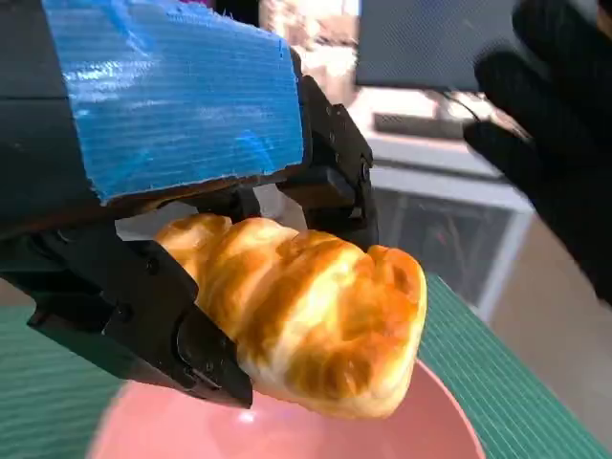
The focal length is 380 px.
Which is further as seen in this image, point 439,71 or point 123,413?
point 439,71

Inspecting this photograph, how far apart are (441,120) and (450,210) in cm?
27.5

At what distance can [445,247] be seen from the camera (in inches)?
48.21

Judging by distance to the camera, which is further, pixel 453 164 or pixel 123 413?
pixel 453 164

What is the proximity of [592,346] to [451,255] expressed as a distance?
0.679m

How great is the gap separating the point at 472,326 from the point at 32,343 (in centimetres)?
45.3

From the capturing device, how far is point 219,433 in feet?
0.854

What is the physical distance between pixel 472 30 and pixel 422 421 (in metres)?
0.999

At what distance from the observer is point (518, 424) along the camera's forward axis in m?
0.316

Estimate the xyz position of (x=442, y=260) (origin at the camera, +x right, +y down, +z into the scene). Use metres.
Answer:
(0.458, 0.096, 1.249)

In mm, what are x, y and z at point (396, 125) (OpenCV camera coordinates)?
(251, -292, 1028)

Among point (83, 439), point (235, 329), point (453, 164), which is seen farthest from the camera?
point (453, 164)

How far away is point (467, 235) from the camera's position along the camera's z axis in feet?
3.928

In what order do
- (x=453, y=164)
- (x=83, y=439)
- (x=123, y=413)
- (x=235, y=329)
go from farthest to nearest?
1. (x=453, y=164)
2. (x=83, y=439)
3. (x=123, y=413)
4. (x=235, y=329)

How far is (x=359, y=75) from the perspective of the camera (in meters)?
1.037

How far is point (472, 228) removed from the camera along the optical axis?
1.181 meters

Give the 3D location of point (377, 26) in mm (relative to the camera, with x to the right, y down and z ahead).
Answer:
(188, -534, 966)

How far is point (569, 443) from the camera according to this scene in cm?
30.4

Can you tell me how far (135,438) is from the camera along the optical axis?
0.650 ft

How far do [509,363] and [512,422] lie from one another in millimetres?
73

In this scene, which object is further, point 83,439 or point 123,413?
point 83,439

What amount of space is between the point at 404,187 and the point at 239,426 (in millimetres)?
837

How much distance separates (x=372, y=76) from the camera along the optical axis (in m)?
1.036
